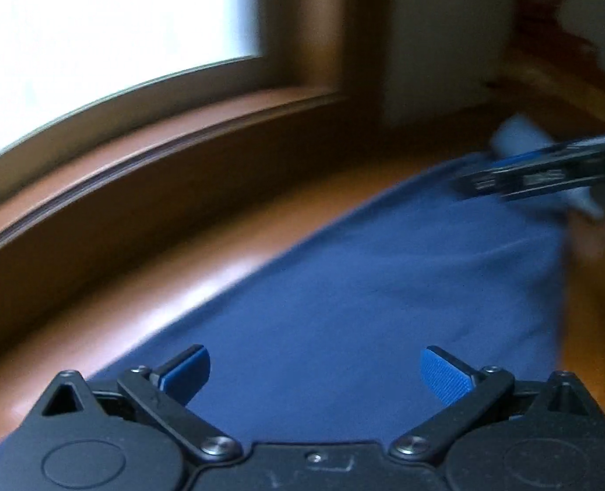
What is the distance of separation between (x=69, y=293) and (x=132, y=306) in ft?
0.246

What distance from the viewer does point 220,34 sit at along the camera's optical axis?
1.131ft

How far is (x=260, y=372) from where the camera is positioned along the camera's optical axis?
21.0cm

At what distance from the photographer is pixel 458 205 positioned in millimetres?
364

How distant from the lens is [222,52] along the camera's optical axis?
359mm

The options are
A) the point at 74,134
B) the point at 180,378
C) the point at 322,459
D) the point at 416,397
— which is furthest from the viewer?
the point at 74,134

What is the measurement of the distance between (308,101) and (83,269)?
30.5cm

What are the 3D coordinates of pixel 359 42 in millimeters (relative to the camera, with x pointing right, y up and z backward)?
(67, 253, -342)

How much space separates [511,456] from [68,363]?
0.295 m

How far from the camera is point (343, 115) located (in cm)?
39.1

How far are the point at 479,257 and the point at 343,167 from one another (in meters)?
0.218

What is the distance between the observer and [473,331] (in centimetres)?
22.6

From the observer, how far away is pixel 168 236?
1.027 ft

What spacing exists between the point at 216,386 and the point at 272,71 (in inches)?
15.24

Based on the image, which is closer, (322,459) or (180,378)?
(322,459)

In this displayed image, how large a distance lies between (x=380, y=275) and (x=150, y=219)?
0.221m

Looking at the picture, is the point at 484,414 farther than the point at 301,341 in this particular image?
No

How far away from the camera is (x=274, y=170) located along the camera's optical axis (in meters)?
0.364

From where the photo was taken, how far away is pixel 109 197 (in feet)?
0.823

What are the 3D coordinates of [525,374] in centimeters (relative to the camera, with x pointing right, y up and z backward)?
(16.9, -9.5, -18.9)

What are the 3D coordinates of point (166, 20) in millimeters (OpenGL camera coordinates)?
(-164, 272, -297)

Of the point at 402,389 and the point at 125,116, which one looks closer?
the point at 402,389

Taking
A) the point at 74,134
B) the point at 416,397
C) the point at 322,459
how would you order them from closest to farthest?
the point at 322,459 → the point at 416,397 → the point at 74,134
